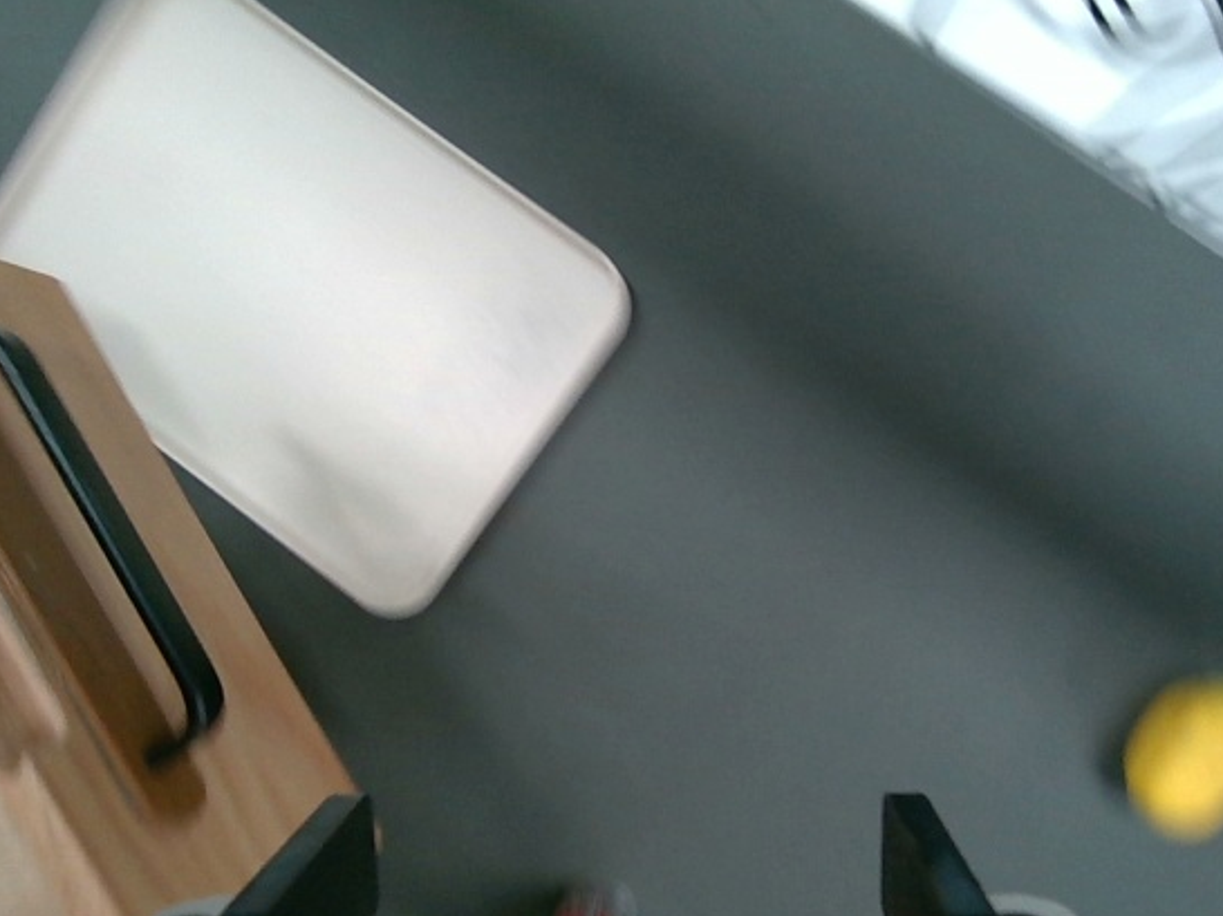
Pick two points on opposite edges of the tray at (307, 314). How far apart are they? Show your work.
Physical size ≈ 40.1 cm
Edge pixels: (40, 108), (529, 463)
Size in pixels = sqrt((529 - 40)^2 + (463 - 108)^2) = 604 px
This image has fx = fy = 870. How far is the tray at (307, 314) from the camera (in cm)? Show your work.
Depth = focal length * physical size / size in pixels = 870 * 40.1 / 604 = 57.8 cm
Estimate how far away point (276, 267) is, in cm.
56.2
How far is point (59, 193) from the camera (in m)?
0.568
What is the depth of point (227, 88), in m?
0.554
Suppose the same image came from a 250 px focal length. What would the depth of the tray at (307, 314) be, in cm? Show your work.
Depth = focal length * physical size / size in pixels = 250 * 40.1 / 604 = 16.6 cm
